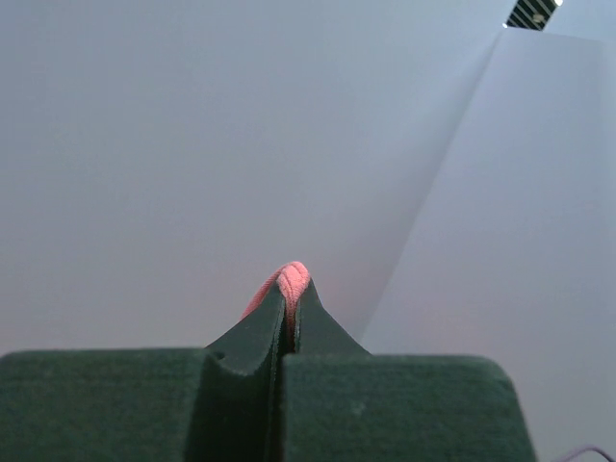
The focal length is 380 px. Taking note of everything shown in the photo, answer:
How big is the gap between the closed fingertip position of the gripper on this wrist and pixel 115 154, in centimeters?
42.5

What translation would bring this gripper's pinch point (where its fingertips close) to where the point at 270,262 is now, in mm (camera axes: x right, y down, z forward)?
(-70, 33, 581)

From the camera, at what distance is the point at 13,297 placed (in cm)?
48.1

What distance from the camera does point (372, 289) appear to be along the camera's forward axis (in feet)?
3.293

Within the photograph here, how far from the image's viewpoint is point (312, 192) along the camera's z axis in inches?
28.01

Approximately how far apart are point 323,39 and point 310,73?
5.3cm

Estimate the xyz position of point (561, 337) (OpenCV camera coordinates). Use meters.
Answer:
(0.494, 0.200, 0.733)

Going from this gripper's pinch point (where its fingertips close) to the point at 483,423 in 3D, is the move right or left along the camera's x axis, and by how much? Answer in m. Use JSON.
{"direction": "right", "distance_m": 0.020}

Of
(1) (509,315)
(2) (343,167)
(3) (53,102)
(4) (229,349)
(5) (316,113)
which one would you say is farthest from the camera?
(1) (509,315)

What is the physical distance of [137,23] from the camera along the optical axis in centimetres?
42.7

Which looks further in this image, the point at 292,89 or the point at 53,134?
the point at 292,89

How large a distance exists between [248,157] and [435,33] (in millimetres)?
436

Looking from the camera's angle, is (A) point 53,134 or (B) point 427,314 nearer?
(A) point 53,134

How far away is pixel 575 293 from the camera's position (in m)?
0.715

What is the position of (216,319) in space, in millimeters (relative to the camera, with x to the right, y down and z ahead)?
(-179, 158, 713)

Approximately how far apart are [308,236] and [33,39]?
1.681 ft

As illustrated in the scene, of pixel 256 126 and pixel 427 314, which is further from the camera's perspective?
pixel 427 314

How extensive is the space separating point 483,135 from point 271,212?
517 millimetres

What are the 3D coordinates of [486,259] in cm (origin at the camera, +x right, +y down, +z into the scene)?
(39.4, 5.3, 84.0)

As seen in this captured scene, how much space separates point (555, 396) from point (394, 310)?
403mm

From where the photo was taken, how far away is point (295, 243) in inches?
29.39

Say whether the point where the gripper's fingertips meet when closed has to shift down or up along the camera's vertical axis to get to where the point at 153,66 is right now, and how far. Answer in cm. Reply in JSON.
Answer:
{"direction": "up", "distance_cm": 22.5}

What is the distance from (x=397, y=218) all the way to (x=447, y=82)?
0.318m

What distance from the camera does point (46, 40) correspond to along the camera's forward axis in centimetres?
38.7

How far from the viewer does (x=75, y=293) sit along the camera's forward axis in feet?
1.726

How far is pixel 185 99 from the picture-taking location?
0.495 m

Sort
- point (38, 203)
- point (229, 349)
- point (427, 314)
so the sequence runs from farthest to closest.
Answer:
point (427, 314)
point (38, 203)
point (229, 349)
